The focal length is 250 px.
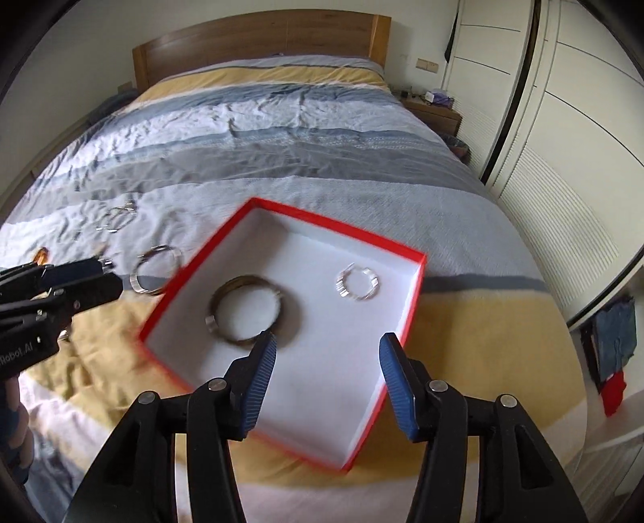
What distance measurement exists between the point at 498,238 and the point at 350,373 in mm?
301

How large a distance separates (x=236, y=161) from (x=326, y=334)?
340 mm

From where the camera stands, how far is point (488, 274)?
265 mm

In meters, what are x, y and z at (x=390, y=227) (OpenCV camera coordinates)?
(0.077, -0.056, 0.296)

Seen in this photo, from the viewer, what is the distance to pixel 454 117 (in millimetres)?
1215

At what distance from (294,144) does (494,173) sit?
3.886ft

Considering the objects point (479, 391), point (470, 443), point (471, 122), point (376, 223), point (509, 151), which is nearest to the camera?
point (470, 443)

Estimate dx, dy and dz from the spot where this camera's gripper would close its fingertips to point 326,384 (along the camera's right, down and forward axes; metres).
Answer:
(-0.003, 0.055, 0.061)

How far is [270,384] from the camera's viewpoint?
188 millimetres

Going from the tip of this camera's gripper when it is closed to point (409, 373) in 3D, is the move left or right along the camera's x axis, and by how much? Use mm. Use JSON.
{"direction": "right", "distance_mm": 29}

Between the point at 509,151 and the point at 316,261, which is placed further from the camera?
the point at 509,151

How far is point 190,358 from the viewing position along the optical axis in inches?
7.59

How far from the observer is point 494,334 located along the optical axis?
0.701 feet

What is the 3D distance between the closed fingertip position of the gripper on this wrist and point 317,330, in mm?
92

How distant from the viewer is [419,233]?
0.29 metres

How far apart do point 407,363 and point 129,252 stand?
0.35m

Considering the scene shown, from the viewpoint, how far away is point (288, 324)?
22.0 centimetres

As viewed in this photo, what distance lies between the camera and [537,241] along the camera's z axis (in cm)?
77.9

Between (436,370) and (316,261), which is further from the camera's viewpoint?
(316,261)

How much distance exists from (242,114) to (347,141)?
361 millimetres

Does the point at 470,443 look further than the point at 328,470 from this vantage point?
Yes

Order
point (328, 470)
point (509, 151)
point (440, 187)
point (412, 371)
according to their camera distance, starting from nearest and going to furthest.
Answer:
point (412, 371) < point (328, 470) < point (440, 187) < point (509, 151)

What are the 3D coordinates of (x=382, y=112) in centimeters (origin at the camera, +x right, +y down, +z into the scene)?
(16.8, -50.0, 63.9)

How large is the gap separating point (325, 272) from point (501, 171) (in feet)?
4.18

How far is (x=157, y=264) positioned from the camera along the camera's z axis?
248 millimetres

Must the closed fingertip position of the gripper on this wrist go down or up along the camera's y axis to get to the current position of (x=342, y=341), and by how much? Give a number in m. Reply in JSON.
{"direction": "down", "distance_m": 0.023}

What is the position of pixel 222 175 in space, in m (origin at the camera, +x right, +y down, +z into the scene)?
(-0.171, -0.159, 0.353)
